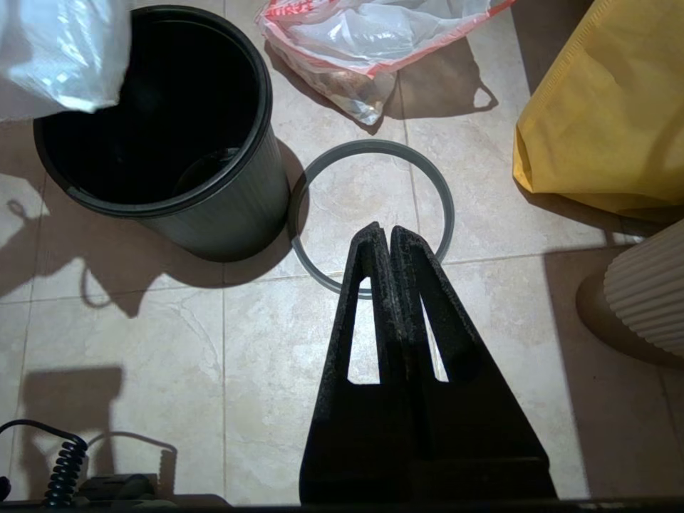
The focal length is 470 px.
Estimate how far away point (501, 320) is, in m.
0.662
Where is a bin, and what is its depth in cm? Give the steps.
Position in the image: (219, 214)
Edges: (120, 217), (262, 58)
Size in pixels = √((262 − 120)² + (217 − 58)²) = 213 px
Actual size ≈ 22.0 cm
Distance = focal length × actual size / size in pixels = 470 × 22.0 / 213 = 48.5 cm
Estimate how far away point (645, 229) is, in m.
0.695
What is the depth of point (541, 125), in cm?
62.8
